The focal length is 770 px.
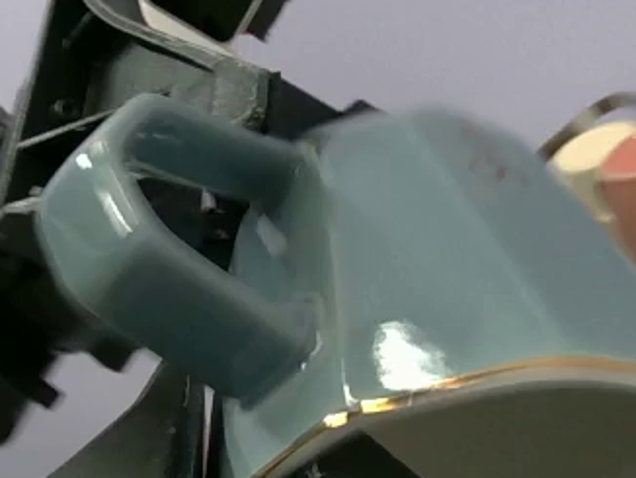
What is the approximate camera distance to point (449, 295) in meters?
0.11

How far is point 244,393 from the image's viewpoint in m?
0.10

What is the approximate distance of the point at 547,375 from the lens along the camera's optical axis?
0.321ft

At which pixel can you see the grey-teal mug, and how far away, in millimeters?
(488, 287), 110 millimeters

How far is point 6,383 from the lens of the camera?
30.1 cm

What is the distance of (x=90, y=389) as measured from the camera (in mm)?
722

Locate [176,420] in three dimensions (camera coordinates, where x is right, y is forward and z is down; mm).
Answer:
(-19, 103, 25)

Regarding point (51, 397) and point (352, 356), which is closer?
point (352, 356)

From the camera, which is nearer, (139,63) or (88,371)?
(139,63)

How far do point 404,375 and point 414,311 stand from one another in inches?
0.48

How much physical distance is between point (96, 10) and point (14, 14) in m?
0.47

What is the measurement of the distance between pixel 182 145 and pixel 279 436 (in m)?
0.05

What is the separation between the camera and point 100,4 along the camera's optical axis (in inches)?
8.14

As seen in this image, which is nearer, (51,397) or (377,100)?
(51,397)

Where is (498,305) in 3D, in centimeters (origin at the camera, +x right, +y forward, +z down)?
(2.5, 10.8, 0.9)

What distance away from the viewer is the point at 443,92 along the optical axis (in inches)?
28.28

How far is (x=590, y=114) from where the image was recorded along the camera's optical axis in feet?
2.02

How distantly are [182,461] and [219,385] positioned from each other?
0.02 metres
